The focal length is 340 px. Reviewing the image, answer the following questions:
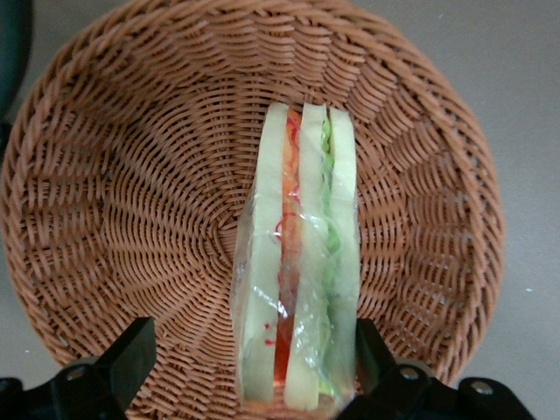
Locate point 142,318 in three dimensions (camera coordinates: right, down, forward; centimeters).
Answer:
(-5.9, 4.4, 14.3)

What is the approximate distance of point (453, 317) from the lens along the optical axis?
0.630ft

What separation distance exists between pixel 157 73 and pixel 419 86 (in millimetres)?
147

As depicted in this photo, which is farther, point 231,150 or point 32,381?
point 32,381

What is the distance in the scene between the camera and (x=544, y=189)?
21.9cm

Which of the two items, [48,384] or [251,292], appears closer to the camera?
[48,384]

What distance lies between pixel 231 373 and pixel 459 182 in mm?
213

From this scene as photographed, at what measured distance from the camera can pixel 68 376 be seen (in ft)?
0.333

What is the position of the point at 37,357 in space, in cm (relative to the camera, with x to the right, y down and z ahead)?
(-21.1, 12.3, 29.1)

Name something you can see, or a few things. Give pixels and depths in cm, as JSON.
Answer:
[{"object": "reddish-brown wicker basket", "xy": [132, 175], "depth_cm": 23.1}]

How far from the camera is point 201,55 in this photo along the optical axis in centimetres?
19.3

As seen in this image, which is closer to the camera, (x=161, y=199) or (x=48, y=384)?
(x=48, y=384)

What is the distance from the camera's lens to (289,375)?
12.9 cm

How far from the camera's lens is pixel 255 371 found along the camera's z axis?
12.9cm

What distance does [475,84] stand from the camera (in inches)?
8.20

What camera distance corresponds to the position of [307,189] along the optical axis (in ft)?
0.520

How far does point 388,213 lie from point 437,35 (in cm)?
11.2

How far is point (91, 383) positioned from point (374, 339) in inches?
3.72
